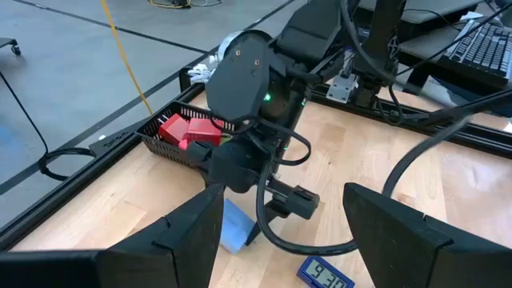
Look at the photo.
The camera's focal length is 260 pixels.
<question>Suppose the planner mirrors the frame horizontally. Which side, right or left, holds the basket @ (164, 149)?
(A) right (B) left</question>
<answer>(A) right</answer>
<question>Pushing the basket @ (164, 149) from its left side in the image, would it travel toward the middle or the edge of the photo?
(A) the middle (B) the edge</question>
<answer>(A) the middle</answer>
